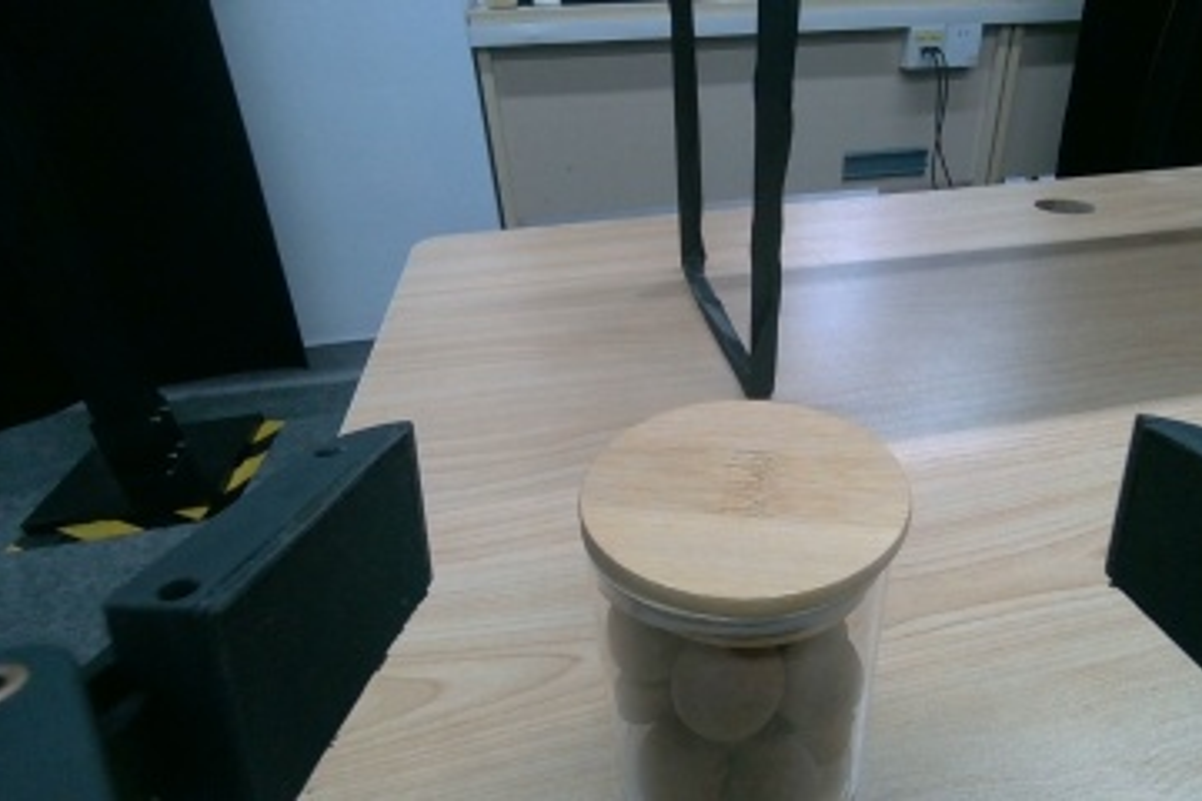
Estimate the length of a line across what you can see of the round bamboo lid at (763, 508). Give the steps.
True span ≈ 6.7 cm
Endpoints: (582, 508), (909, 508)
Span in pixels = 909 − 582 = 327 px
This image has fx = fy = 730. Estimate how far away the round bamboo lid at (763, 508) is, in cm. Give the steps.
Distance = focal length × true span ÷ span in pixels = 730 × 6.7 ÷ 327 = 15.0 cm
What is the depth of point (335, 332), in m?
1.693
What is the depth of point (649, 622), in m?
0.138
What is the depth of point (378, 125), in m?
1.494
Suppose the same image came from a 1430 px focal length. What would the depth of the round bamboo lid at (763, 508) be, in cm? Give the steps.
Distance = focal length × true span ÷ span in pixels = 1430 × 6.7 ÷ 327 = 29.3 cm
